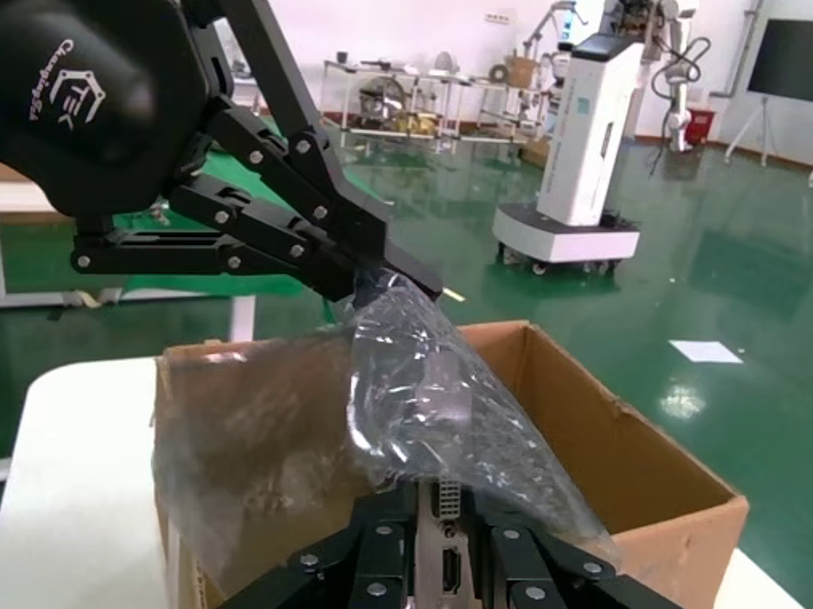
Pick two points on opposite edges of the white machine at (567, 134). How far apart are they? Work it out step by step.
Real size: about 96.0 cm
Opposite edges: (566, 262), (569, 63)
Size in pixels = sqrt((569 - 566)^2 + (262 - 63)^2) = 199 px
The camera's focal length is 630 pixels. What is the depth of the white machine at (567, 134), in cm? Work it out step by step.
Distance from the camera = focal length * real size / size in pixels = 630 * 96.0 / 199 = 303.9 cm
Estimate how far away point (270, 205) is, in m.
0.227
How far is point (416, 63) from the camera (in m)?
5.775
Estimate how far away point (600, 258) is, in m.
3.226
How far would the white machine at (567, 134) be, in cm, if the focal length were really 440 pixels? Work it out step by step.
Distance from the camera = focal length * real size / size in pixels = 440 * 96.0 / 199 = 212.3 cm
